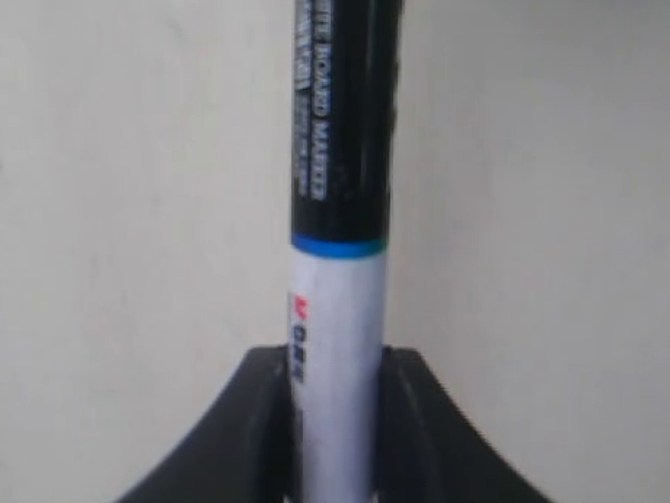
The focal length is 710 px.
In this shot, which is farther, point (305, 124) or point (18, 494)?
point (18, 494)

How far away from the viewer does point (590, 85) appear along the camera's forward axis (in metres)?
0.135

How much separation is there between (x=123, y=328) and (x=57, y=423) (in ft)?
0.108

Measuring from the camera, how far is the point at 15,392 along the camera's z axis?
0.577ft

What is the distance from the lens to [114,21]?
0.139 m

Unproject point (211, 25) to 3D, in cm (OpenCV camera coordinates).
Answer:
(-2.4, -4.4, 13.7)

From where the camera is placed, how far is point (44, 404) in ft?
0.578

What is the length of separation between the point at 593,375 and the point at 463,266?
0.125 feet

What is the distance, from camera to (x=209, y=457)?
3.29 inches

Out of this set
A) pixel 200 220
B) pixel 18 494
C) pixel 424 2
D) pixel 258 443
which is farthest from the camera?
pixel 18 494

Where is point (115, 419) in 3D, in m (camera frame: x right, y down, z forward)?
(-0.053, 0.040, 0.176)

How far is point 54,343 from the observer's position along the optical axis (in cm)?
16.9

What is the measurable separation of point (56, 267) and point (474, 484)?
11.5 cm

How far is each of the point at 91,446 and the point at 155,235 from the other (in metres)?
0.060

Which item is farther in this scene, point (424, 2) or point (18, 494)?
point (18, 494)

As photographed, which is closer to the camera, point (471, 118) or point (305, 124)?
point (305, 124)

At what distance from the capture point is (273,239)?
0.154 m

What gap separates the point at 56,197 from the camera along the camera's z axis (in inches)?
6.10

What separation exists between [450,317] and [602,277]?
32mm

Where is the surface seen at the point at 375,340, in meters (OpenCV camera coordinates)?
(0.006, 0.012, 0.101)

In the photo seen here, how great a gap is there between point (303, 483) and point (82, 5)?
9.9 cm

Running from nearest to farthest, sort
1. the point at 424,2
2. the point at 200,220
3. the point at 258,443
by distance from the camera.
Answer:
the point at 258,443
the point at 424,2
the point at 200,220

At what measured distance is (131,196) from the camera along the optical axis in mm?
153
